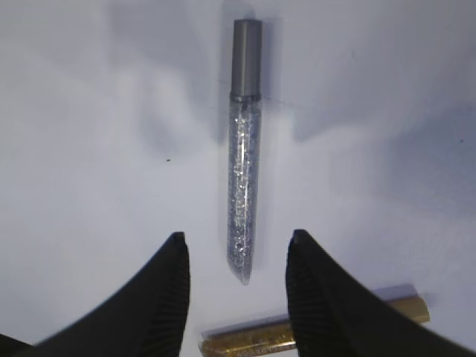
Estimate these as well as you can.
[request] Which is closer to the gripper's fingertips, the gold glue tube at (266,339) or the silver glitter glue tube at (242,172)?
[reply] The silver glitter glue tube.
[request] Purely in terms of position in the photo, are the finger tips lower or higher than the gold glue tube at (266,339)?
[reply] Higher.
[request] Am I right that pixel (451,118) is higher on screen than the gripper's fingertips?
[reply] Yes.
